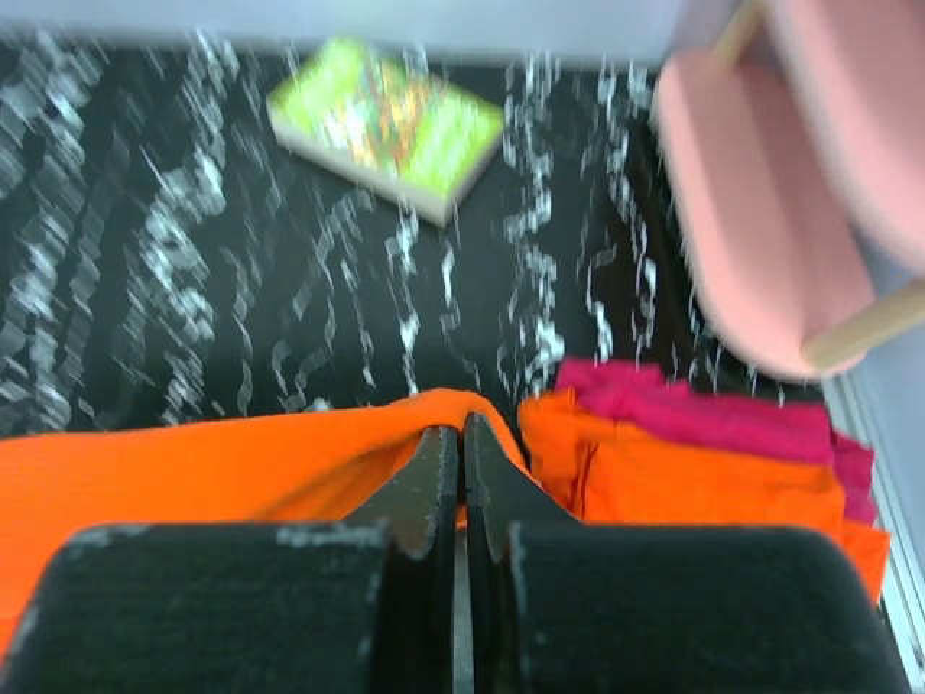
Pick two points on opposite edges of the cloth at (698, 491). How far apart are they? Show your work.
Physical size ≈ 24.7 cm
Opposite edges: (525, 440), (887, 547)
Size in pixels = sqrt((887 - 525)^2 + (547 - 440)^2) = 377 px
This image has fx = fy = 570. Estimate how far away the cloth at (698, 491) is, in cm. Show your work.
Depth = focal length * physical size / size in pixels = 570 * 24.7 / 377 = 37.3 cm
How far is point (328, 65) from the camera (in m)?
0.57
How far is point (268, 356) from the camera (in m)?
0.48
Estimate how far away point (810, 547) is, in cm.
3.3
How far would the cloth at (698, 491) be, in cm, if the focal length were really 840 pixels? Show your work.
Depth = focal length * physical size / size in pixels = 840 * 24.7 / 377 = 55.0 cm
